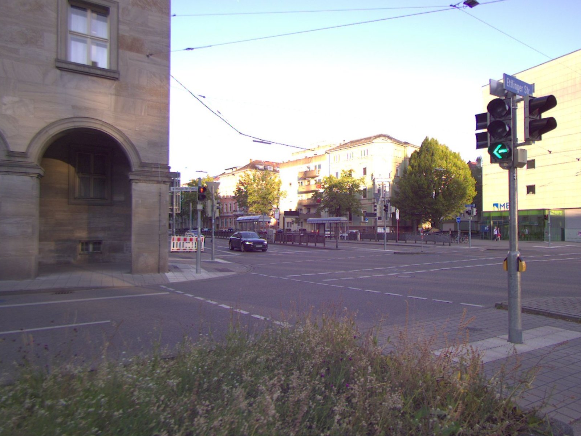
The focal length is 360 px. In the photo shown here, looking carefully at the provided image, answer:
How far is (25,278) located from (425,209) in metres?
55.3

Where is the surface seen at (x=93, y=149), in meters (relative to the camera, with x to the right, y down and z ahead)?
(-8.28, -2.75, 15.67)

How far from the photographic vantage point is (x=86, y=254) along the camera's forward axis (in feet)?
50.2

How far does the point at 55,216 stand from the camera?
48.9ft

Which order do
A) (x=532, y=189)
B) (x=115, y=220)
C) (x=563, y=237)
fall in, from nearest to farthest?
(x=115, y=220), (x=563, y=237), (x=532, y=189)

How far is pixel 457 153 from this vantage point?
2162 inches

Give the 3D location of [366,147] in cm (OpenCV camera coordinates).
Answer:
(1352, -1188, 6215)

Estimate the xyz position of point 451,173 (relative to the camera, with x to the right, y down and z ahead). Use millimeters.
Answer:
(24164, -6323, 52052)

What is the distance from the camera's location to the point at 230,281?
37.7 feet

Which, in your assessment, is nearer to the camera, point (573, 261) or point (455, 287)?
point (455, 287)

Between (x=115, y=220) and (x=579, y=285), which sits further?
(x=115, y=220)

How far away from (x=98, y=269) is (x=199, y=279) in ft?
12.7

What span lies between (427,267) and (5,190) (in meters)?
14.4

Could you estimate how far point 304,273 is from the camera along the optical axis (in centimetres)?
1308

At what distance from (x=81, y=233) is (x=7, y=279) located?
4453mm

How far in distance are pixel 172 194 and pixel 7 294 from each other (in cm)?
2026

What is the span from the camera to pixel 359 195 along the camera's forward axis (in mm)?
63364

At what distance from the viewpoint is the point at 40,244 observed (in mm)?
14663

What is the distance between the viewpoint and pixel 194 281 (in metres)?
11.5

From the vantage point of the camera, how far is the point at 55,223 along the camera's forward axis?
14.9 meters

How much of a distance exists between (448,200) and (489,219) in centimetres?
722

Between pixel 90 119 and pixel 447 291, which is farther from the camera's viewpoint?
pixel 90 119

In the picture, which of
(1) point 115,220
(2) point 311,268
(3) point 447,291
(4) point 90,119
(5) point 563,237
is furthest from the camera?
(5) point 563,237
